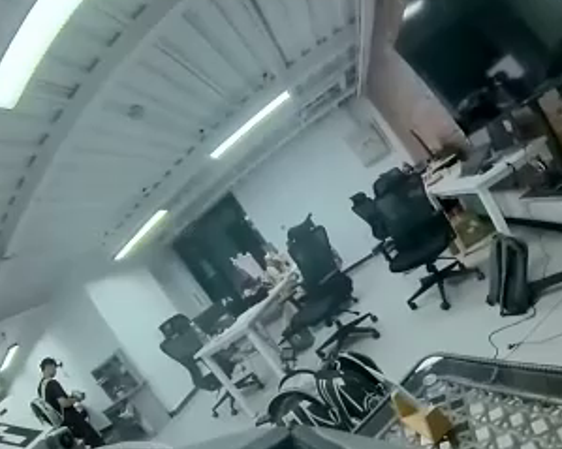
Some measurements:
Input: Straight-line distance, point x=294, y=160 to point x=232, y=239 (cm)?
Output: ~169 cm.
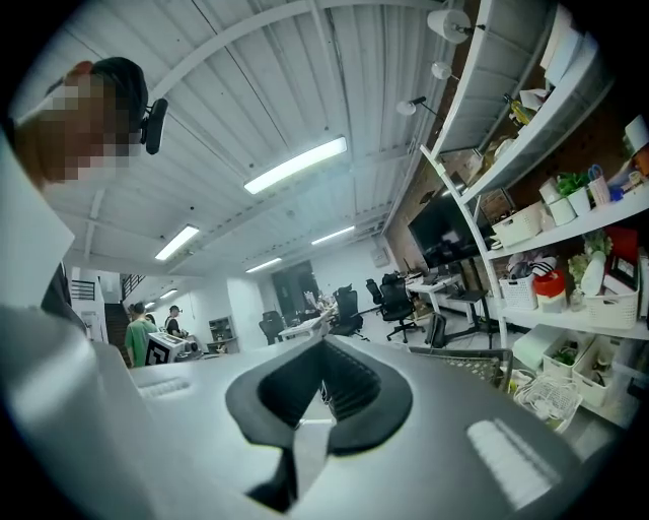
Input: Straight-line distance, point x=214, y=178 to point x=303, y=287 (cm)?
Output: ~387 cm.
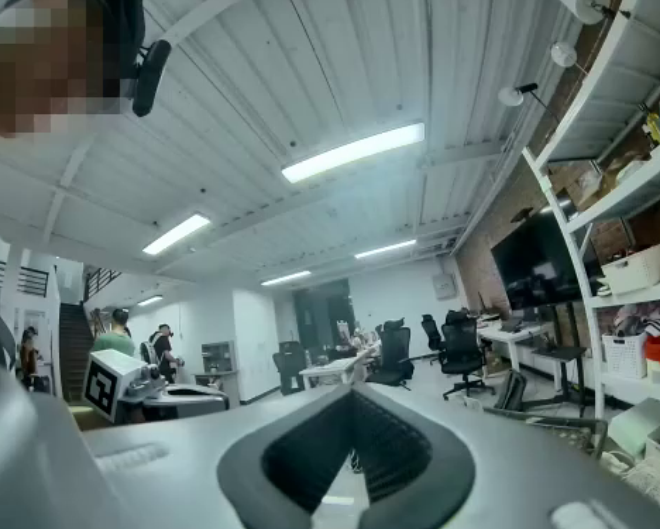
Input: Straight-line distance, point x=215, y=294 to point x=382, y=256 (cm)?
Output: ~379 cm.
